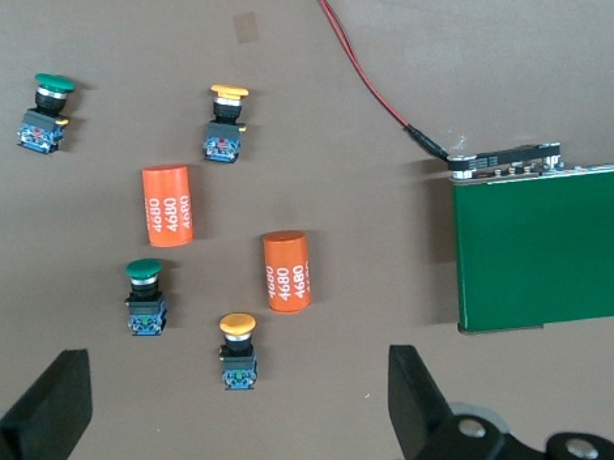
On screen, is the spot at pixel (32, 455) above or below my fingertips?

In the photo, the spot at pixel (32, 455) is below the fingertips.

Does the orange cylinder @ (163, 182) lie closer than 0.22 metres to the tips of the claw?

no

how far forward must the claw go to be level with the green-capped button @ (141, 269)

The approach depth from the fingertips to the green-capped button @ (141, 269) is about 37.0 centimetres.

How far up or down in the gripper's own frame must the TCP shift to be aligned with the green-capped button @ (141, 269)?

The up/down move of the end effector in its own frame that lines it up with the green-capped button @ (141, 269) is 8.0 centimetres down.

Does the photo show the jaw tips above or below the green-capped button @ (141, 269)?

In the photo, the jaw tips are below the green-capped button @ (141, 269).

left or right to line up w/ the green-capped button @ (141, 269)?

Measured against the claw, the green-capped button @ (141, 269) lies left.

